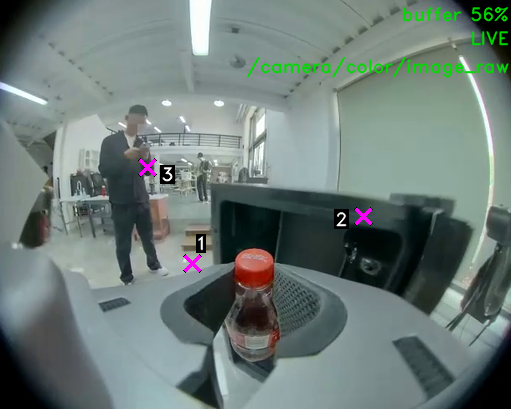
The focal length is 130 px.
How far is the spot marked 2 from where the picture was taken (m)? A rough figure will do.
0.12 m
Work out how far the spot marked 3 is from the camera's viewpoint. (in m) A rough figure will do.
0.95 m
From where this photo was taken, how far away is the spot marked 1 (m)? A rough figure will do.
1.46 m
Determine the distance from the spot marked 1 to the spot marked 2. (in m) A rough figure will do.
1.80 m
